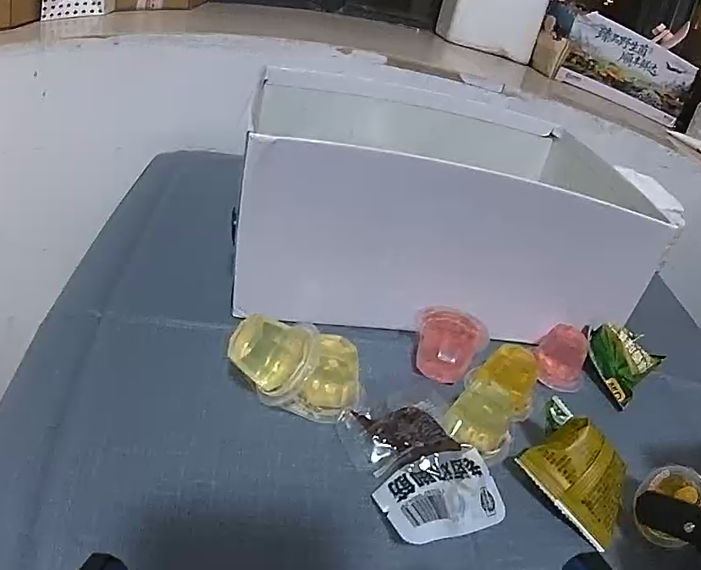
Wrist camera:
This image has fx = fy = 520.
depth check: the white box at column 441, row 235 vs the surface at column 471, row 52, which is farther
surface at column 471, row 52
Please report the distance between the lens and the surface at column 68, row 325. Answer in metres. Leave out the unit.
0.288
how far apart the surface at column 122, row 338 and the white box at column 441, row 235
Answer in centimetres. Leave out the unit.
19.5
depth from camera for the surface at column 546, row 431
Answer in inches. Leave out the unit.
10.4
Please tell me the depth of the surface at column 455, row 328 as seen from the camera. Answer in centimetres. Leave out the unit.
30.1
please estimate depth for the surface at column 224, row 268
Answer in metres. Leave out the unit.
0.363
